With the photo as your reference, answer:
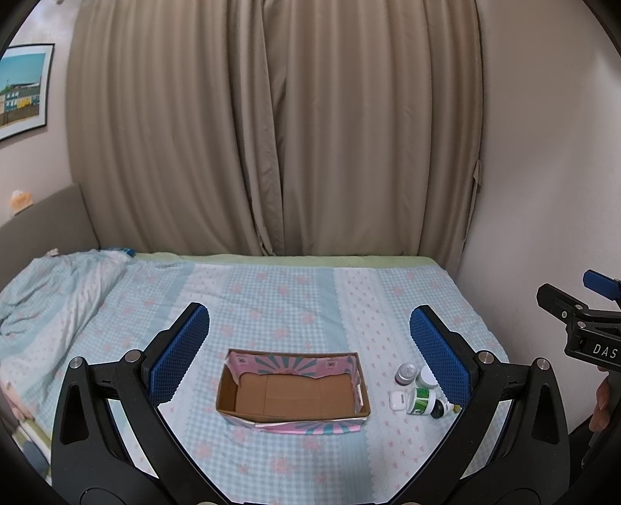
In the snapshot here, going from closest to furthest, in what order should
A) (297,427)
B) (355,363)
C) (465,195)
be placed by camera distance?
(297,427), (355,363), (465,195)

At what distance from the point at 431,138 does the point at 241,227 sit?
92.9 centimetres

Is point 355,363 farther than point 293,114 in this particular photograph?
No

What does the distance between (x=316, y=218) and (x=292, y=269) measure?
0.240m

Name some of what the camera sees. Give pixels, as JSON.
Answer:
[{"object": "rumpled quilt", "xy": [49, 295]}]

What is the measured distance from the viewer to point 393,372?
0.596 meters

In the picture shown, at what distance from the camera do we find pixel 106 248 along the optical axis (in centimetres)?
101.8

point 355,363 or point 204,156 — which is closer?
point 355,363

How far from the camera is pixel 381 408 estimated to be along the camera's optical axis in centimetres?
50.0

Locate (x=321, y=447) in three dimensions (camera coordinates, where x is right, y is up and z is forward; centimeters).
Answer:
(2.4, -44.3, 40.9)

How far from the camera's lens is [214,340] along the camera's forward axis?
2.175 ft

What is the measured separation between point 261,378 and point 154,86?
1204 mm

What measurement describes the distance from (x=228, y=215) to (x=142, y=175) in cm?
48.2

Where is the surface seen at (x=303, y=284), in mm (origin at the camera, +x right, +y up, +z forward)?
(-27, -127, 944)

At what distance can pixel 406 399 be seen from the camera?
513mm

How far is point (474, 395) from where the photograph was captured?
5.2 cm

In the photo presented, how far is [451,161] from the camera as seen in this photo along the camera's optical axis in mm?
876

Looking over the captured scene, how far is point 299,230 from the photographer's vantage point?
41.86 inches
